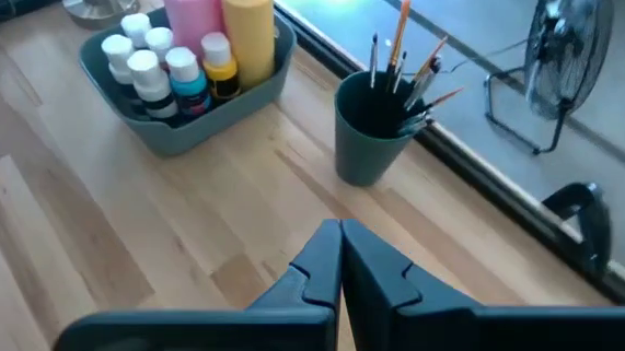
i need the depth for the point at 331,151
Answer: 41.4 centimetres
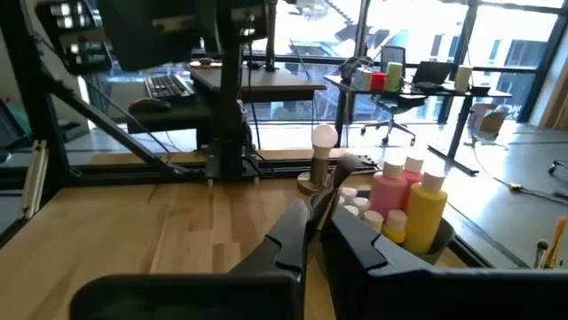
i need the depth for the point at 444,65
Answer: 258.3 centimetres
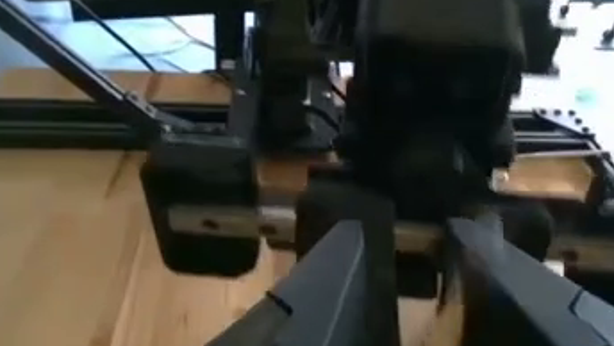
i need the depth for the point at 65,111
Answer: 67.1 centimetres
